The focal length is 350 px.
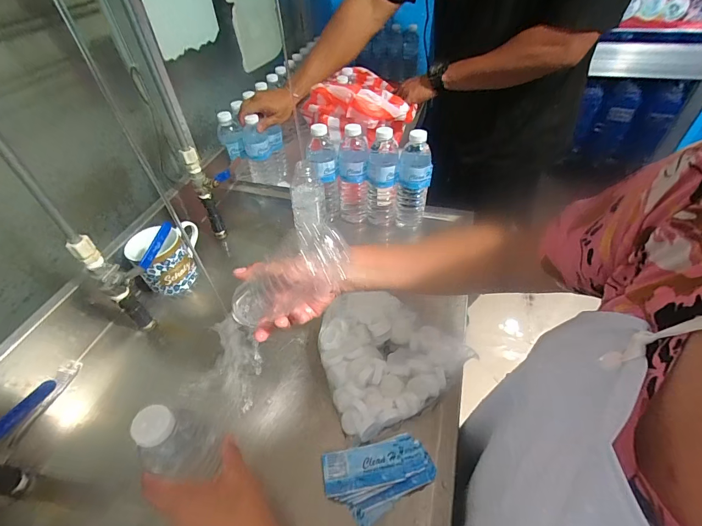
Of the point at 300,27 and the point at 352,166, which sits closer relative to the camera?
the point at 352,166

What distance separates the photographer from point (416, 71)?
4.937ft

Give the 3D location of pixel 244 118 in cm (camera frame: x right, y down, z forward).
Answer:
(-24.7, -33.4, 79.6)

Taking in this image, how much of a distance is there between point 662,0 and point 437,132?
86.7 cm

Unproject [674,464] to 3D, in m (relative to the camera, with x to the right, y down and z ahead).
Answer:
(0.165, 0.103, 0.177)

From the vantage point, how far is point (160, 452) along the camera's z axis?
301 mm

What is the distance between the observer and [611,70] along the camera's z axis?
1.197 metres

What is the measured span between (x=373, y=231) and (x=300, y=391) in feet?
1.259

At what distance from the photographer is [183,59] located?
2.390 ft

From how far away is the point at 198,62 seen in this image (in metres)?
0.761

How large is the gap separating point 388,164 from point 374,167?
0.092 ft

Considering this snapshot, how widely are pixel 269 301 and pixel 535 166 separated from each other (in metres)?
1.003

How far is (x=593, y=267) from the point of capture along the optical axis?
29.7 centimetres

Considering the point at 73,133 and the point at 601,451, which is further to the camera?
the point at 73,133

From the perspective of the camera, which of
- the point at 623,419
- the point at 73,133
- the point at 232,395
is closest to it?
the point at 623,419

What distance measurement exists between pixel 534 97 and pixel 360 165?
20.51 inches

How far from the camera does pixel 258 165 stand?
0.859 m

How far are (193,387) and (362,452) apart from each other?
0.885 feet

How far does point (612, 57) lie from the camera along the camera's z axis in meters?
1.152

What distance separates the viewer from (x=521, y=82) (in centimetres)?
77.4

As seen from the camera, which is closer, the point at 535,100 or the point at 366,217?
the point at 366,217

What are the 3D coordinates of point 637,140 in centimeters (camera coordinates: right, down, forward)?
(97.7, -41.9, 117.7)

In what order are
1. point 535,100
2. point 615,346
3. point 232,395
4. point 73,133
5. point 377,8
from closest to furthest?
point 615,346
point 232,395
point 73,133
point 377,8
point 535,100
